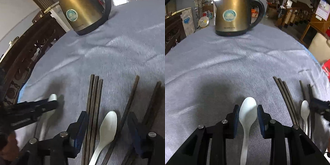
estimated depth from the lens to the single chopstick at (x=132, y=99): 14 centimetres
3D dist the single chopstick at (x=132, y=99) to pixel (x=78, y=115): 10 centimetres
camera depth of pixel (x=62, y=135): 8 centimetres
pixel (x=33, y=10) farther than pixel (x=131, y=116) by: 163 centimetres
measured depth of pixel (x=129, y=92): 15 centimetres
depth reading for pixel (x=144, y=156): 6 centimetres
